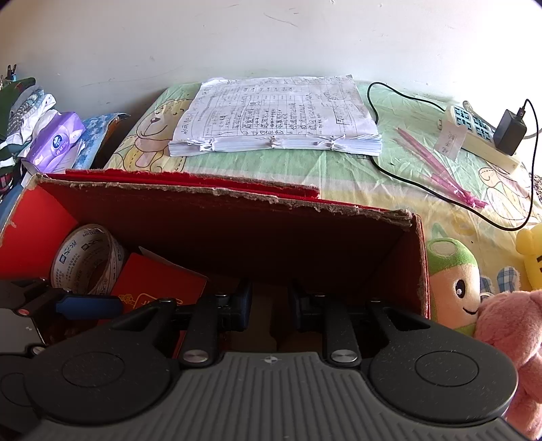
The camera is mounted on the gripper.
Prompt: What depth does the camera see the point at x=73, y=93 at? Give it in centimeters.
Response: 47.6 cm.

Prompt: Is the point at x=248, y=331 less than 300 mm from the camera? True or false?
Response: True.

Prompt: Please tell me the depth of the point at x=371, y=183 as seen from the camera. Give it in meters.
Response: 0.291 m.

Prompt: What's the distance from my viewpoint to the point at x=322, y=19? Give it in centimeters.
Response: 33.7 cm.

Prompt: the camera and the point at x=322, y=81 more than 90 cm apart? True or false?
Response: False.

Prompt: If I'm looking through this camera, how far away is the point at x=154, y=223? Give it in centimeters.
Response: 16.4 cm.

